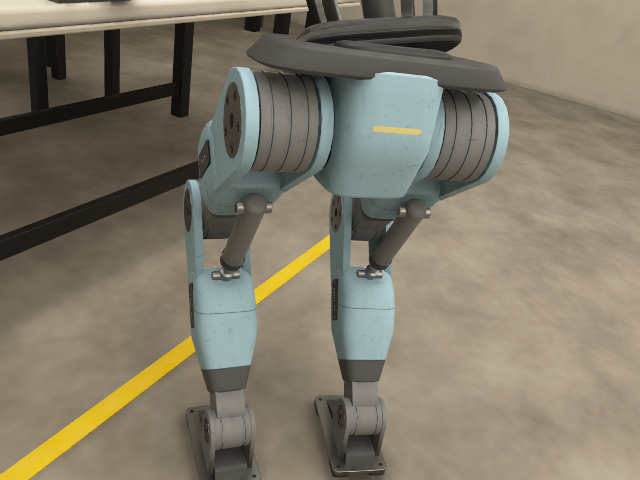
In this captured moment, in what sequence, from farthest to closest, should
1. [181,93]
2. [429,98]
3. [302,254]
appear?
[181,93]
[302,254]
[429,98]

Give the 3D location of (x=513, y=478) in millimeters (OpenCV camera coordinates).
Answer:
(447, 551, 1384)

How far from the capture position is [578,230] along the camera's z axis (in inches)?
106.08

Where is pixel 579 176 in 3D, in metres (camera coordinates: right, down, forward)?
(1.454, -0.356, 3.354)

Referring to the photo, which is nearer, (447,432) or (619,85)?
(447,432)

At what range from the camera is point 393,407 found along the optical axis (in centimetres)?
152.0

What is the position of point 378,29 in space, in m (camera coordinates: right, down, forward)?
(0.080, -0.288, 0.820)

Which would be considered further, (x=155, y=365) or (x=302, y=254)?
(x=302, y=254)

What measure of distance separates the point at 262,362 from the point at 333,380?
7.60 inches

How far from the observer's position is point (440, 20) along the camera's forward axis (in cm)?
85.9

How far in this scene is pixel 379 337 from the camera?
129.3 centimetres

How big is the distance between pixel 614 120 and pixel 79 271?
4.307 metres

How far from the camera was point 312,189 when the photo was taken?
2594mm

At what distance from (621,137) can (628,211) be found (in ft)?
4.949

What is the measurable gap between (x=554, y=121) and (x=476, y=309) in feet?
9.349

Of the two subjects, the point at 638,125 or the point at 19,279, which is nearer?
the point at 19,279

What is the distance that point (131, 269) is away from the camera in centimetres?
184.9

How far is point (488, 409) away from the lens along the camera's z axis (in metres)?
1.573

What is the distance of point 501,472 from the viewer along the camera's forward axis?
1.394 m

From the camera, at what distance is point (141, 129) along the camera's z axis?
2861 mm

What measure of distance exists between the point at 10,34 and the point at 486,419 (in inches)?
55.78

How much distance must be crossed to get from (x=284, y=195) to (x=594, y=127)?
115.64 inches

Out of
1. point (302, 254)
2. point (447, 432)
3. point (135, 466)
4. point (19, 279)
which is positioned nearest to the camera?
point (135, 466)
